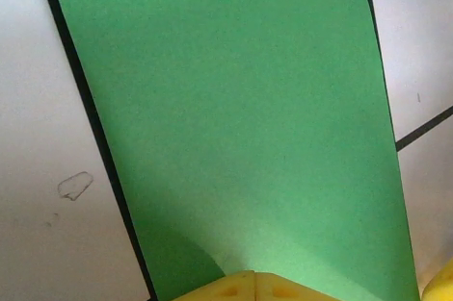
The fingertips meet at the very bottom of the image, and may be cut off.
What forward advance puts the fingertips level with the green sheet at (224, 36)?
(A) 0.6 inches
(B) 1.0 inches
B
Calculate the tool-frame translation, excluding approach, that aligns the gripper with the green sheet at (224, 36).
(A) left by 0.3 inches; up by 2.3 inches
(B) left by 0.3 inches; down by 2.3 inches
A
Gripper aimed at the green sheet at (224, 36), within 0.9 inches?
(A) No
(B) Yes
A
